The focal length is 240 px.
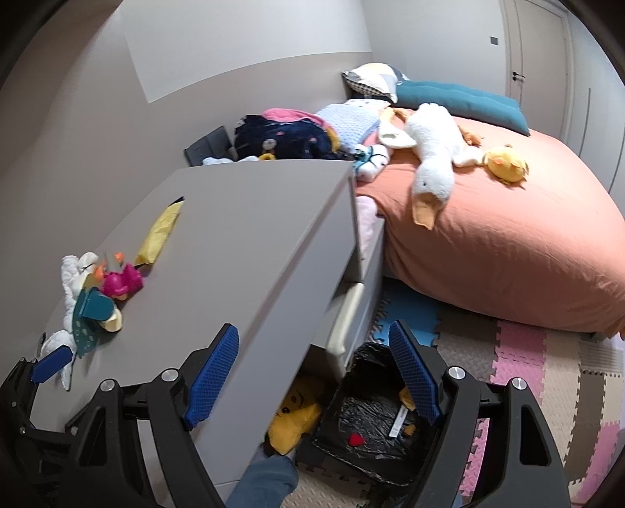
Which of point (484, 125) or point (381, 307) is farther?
point (484, 125)

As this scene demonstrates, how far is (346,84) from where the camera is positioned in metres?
1.402

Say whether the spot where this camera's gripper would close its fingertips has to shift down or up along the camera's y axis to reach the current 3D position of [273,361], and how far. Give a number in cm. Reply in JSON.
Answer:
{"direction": "down", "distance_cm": 7.4}

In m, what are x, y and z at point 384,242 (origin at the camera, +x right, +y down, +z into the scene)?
(0.242, -0.070, 0.801)

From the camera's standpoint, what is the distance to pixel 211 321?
20.8cm

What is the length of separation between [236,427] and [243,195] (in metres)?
0.318

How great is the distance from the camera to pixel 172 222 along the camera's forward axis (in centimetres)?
32.7

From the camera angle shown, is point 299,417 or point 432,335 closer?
point 299,417

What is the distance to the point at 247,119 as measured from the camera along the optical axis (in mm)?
611

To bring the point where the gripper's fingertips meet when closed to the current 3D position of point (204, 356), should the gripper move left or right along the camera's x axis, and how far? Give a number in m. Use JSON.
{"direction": "left", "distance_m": 0.045}

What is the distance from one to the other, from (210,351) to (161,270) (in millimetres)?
249

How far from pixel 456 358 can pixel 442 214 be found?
0.557 meters

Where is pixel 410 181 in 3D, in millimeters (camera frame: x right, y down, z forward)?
(336, -286, 754)

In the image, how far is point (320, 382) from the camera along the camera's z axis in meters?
0.767

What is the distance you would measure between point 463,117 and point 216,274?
1.860 meters

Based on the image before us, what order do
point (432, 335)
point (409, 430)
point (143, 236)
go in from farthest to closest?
point (432, 335), point (409, 430), point (143, 236)

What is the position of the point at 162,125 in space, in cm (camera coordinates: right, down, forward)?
(-40.0, -36.2, 45.9)

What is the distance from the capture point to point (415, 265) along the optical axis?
0.800 m

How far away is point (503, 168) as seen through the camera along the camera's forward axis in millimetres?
679

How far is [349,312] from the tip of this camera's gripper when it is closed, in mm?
421

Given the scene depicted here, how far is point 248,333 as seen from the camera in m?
0.198

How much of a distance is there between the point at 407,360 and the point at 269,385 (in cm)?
21.5

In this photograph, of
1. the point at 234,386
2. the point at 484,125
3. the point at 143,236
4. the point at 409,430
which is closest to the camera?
the point at 234,386

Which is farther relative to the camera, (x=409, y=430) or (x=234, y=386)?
(x=409, y=430)

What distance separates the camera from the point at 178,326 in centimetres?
21.0

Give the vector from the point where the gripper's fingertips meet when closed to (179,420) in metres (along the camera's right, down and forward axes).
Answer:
(-0.042, 0.011, -0.077)

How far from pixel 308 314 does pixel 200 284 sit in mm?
147
